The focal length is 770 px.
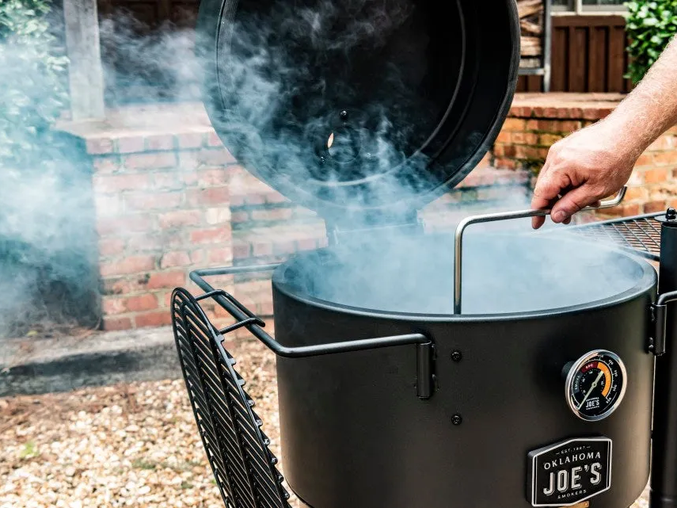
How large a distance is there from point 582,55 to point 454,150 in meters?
5.97

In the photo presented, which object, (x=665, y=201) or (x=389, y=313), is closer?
(x=389, y=313)

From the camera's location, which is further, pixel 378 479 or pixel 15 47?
pixel 15 47

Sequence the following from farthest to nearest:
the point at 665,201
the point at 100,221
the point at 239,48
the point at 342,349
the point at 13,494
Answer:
the point at 665,201, the point at 100,221, the point at 13,494, the point at 239,48, the point at 342,349

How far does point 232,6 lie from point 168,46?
15.9 ft

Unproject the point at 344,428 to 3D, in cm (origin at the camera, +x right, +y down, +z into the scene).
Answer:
(1, 33, 146)

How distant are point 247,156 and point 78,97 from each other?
2.62 meters

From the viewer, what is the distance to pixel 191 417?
3153 mm

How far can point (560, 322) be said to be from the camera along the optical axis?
134 cm

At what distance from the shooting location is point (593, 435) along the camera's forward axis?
4.69 ft

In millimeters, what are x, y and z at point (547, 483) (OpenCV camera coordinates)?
(379, 415, 1397)

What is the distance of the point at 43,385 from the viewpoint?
3.37 meters

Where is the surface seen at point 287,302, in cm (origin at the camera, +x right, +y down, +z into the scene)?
(-10, 10, 154)

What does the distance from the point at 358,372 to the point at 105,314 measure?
2.38 metres

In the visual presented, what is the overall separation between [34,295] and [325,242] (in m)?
1.48

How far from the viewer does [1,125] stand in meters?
3.42

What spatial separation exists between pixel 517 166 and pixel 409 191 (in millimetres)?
2987

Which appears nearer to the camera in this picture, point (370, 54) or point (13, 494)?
point (370, 54)

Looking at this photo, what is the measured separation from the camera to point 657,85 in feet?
4.76

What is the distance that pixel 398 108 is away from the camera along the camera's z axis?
1.92 meters

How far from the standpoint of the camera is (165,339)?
3511mm

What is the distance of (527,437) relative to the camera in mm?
1379

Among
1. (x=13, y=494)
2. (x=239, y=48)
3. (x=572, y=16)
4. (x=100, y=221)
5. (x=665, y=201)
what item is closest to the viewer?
(x=239, y=48)
